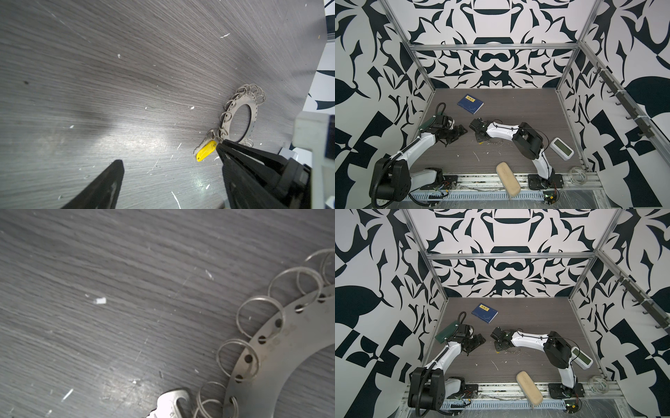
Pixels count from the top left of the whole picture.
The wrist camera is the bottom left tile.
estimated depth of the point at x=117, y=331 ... 114 mm
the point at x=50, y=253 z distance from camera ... 119 mm
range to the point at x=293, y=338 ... 95 mm
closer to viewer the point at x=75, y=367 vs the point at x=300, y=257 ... the point at x=300, y=257
